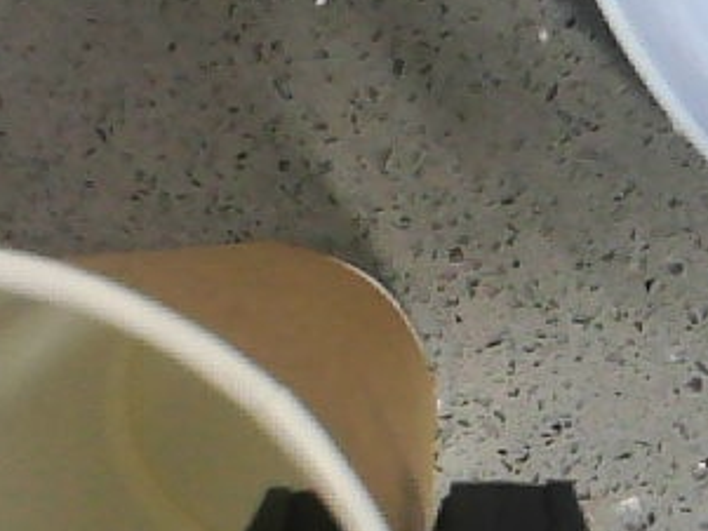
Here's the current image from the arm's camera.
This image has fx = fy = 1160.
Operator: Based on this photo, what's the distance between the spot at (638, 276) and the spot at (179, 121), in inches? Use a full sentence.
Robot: distance from the spot at (638, 276) to the spot at (179, 121) is roughly 3.8 in
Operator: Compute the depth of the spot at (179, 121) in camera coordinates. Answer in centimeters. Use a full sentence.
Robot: The camera sees the spot at (179, 121) at a depth of 23.9 cm.
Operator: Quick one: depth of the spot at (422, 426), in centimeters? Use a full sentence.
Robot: The camera sees the spot at (422, 426) at a depth of 19.4 cm.
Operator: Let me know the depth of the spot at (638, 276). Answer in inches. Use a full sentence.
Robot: In this image, the depth of the spot at (638, 276) is roughly 8.7 in.
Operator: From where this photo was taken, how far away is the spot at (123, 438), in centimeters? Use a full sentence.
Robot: From the lens, the spot at (123, 438) is about 19.4 cm away.
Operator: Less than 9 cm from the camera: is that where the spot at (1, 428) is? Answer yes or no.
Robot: No
